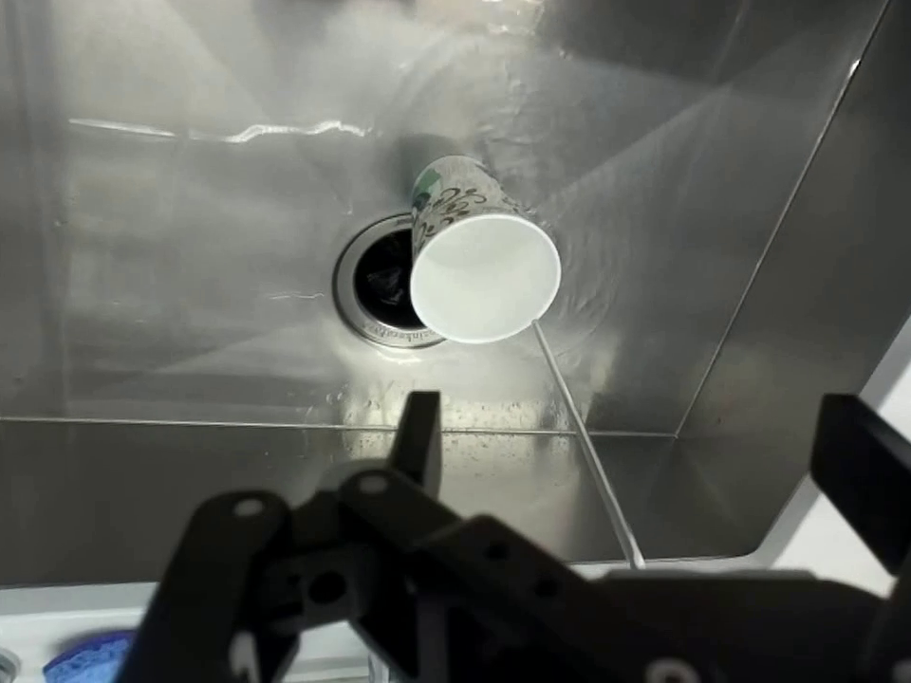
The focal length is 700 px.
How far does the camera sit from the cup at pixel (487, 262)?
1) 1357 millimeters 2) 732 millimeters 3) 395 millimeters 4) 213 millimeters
3
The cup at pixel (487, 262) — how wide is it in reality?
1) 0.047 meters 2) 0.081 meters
2
